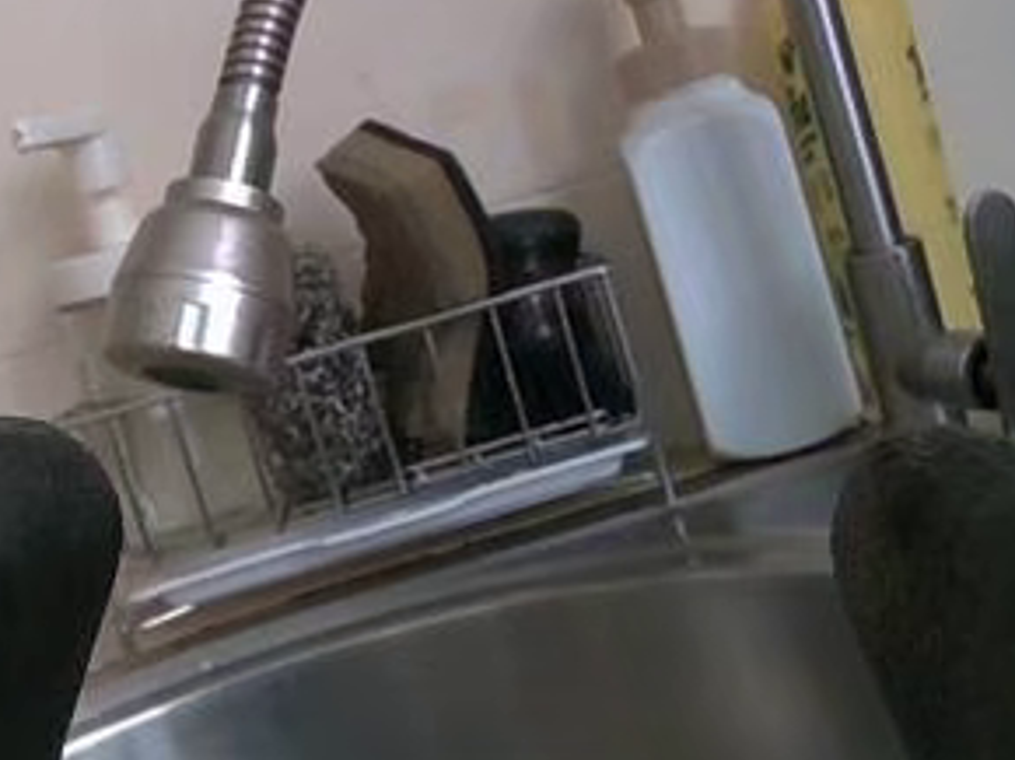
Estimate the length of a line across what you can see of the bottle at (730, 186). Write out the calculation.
Actual size: about 5.2 cm
Opposite edges: (643, 211), (794, 168)
Size in pixels = sqrt((794 - 643)^2 + (211 - 168)^2) = 157 px
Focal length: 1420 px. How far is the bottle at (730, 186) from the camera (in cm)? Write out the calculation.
Depth = focal length * actual size / size in pixels = 1420 * 5.2 / 157 = 47.0 cm
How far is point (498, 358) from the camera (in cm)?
48.2
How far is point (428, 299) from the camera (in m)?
0.47
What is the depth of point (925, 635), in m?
0.09
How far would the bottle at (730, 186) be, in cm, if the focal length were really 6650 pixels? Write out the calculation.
Depth = focal length * actual size / size in pixels = 6650 * 5.2 / 157 = 220.3 cm
